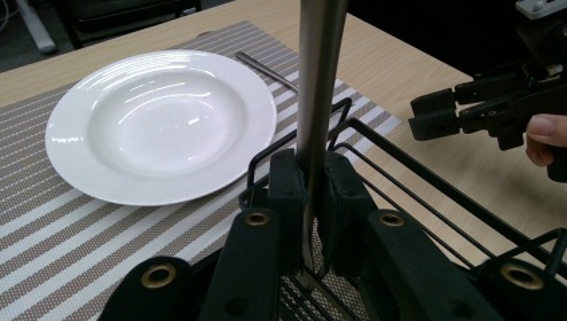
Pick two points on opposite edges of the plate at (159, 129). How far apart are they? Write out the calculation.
Physical size ≈ 20.3 cm
Opposite edges: (46, 147), (274, 109)
Apparent size = √((274 − 46)² + (147 − 109)²) = 231 px
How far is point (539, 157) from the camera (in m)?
0.254
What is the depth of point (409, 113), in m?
0.369
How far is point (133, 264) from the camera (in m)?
0.225
